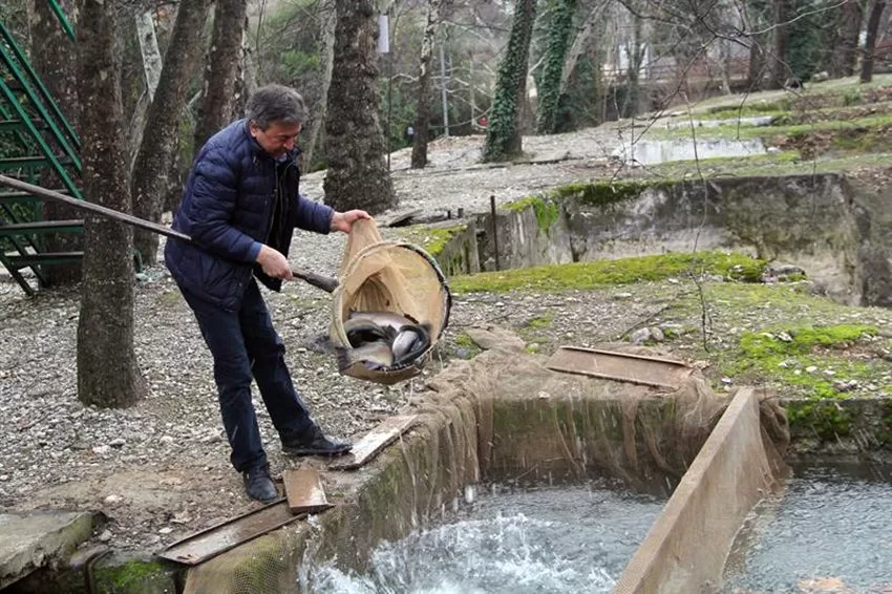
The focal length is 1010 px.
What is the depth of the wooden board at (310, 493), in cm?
460.2
